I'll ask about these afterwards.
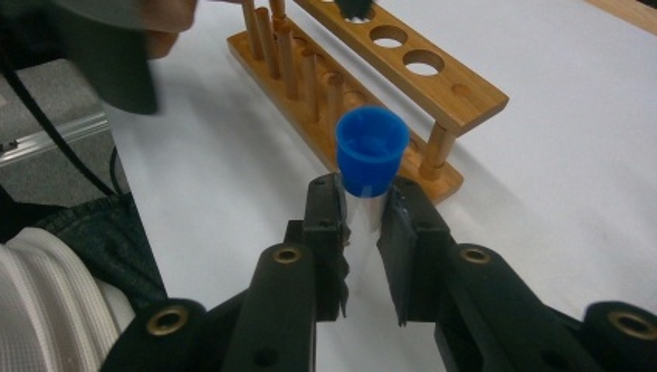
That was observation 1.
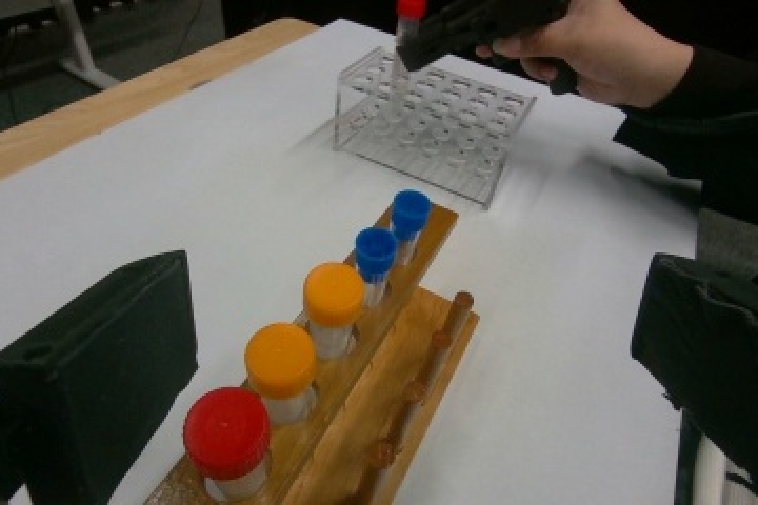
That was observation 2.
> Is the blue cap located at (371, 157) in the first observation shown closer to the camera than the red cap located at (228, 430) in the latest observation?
yes
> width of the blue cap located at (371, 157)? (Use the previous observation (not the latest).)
1.3 cm
